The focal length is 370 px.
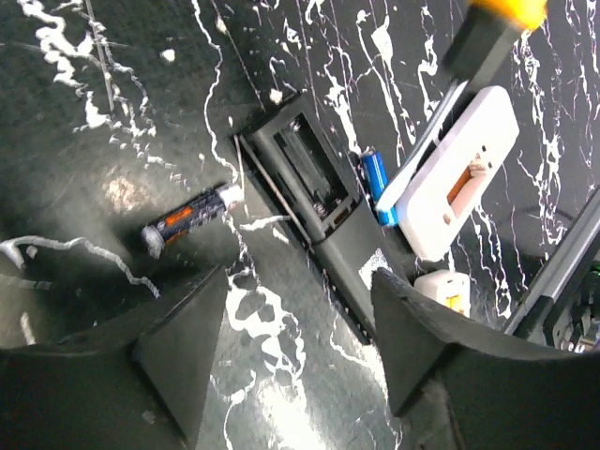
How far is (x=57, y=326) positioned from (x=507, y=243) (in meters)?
0.318

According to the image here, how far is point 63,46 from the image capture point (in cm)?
12.0

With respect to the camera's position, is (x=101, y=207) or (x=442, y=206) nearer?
(x=101, y=207)

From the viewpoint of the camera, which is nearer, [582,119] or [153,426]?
[153,426]

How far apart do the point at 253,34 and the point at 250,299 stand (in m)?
0.118

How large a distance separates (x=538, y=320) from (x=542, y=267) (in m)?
0.052

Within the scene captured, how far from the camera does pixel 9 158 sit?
0.376 feet

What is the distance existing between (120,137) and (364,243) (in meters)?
0.120

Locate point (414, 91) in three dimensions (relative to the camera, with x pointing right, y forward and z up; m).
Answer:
(0.069, 0.222, 0.084)

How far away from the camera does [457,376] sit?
2.70 inches

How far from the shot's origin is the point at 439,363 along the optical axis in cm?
7.8

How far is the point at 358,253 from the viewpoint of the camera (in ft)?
0.608

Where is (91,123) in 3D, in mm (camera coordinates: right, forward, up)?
(-73, 127, 37)

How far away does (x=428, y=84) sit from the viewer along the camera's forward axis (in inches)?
9.03

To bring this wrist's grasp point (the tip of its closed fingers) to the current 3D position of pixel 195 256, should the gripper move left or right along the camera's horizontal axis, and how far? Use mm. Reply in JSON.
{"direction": "left", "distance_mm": 42}

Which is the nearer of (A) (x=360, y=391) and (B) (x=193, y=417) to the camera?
(B) (x=193, y=417)

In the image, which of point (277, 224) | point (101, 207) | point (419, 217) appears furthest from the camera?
point (419, 217)

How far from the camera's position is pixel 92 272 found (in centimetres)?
13.1

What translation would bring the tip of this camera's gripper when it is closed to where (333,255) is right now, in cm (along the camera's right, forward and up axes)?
(1.7, 2.8, 0.6)

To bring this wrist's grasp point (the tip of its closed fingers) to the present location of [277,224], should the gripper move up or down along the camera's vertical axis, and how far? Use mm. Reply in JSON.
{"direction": "up", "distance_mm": 21}

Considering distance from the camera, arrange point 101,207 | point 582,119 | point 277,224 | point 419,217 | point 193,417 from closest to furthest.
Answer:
point 193,417
point 101,207
point 277,224
point 419,217
point 582,119

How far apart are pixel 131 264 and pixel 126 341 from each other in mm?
74

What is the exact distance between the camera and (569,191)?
375mm

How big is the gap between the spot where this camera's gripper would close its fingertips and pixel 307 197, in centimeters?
4.2

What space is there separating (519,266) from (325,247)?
239mm

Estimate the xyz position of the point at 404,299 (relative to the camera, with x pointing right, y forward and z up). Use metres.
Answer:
(0.030, 0.106, -0.021)

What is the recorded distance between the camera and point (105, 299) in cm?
13.4
